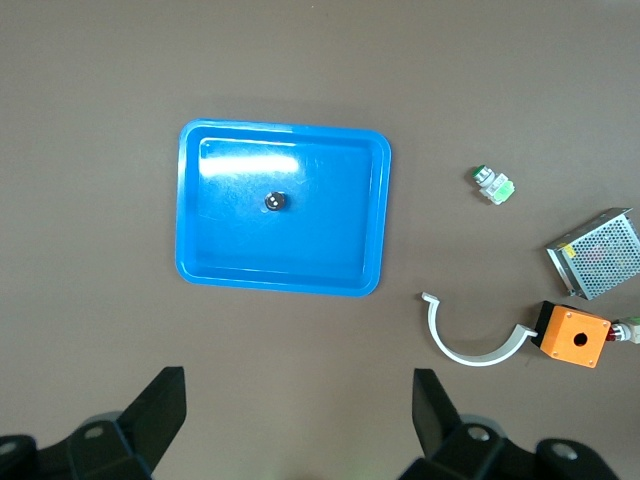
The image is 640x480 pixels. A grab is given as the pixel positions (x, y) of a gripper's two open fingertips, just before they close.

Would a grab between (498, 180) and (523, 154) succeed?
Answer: No

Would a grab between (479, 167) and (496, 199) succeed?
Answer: No

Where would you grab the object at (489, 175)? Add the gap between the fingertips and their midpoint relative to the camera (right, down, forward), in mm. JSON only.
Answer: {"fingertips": [[475, 197], [501, 169]], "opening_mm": 59, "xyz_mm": [266, -98, 623]}

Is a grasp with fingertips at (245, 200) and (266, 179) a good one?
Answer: No

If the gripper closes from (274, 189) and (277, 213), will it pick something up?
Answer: Yes

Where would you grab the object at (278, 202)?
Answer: [[262, 201], [292, 201]]

